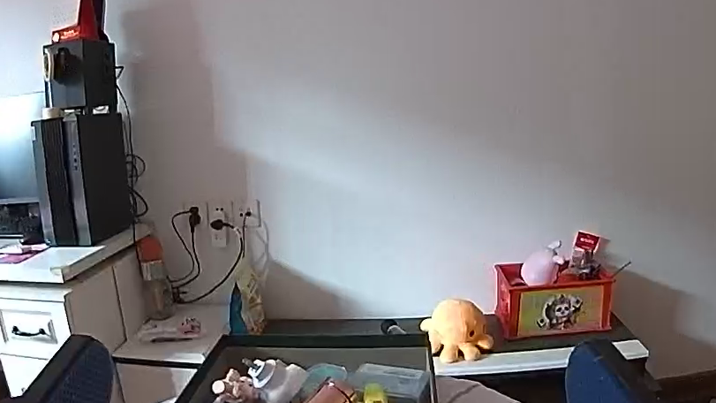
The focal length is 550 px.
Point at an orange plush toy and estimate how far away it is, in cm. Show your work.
Location: (458, 328)
Opposite edges: (445, 298), (473, 361)
Size in pixels = √((473 − 445)² + (361 − 298)²) = 69 px
True size ≈ 18.4 cm
Distance from the camera = focal length × true size ÷ size in pixels = 550 × 18.4 ÷ 69 = 146.7 cm
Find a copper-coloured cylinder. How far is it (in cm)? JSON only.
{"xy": [328, 401], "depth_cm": 55.0}
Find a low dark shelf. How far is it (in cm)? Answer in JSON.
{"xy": [540, 353], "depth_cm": 133.3}
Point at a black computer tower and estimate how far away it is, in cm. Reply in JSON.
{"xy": [86, 180], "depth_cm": 139.3}
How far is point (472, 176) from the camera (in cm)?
160.7
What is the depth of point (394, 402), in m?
0.585
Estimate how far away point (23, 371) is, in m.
1.259
